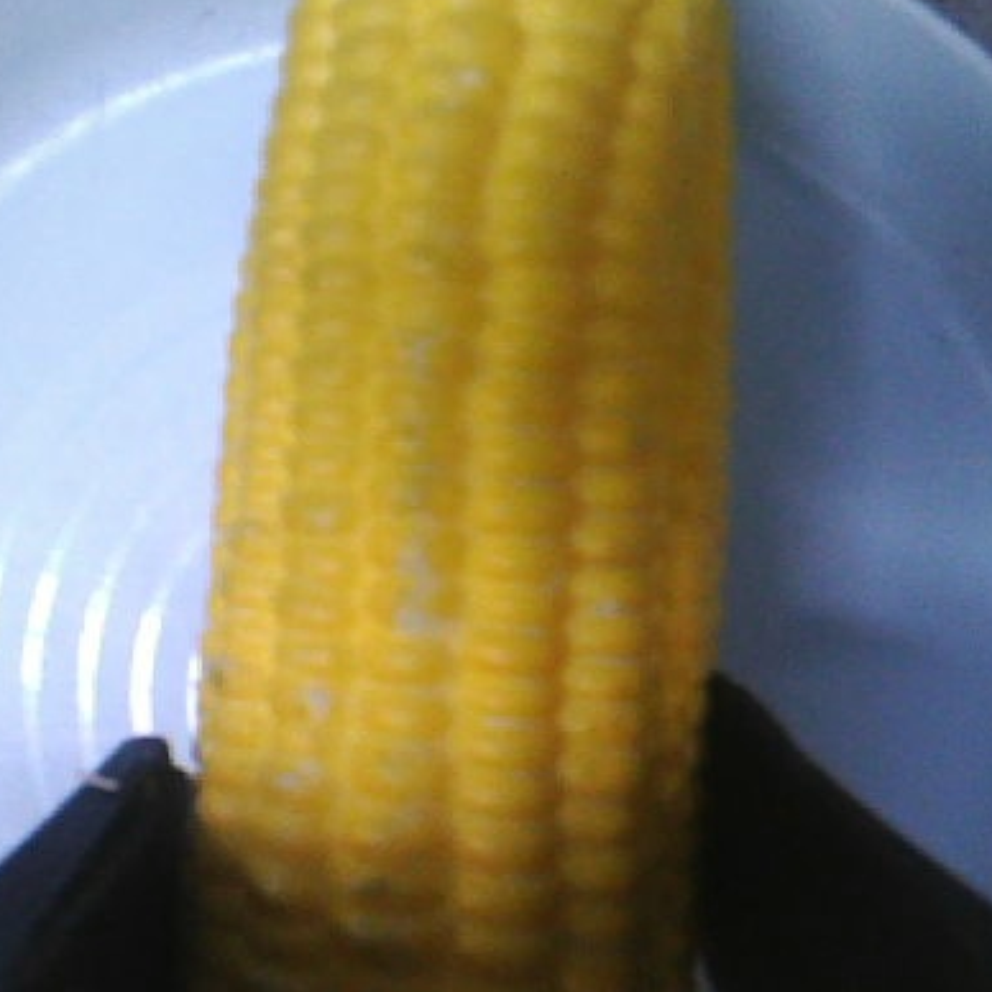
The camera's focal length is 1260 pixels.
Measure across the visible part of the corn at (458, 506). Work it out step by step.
True size ≈ 4.4 cm
Edge pixels: (220, 489), (723, 525)
Size in the image = √((723 - 220)² + (525 - 489)²) = 504 px
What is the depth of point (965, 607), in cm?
14.1
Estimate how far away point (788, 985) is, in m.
0.072
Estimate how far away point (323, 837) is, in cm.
9.8
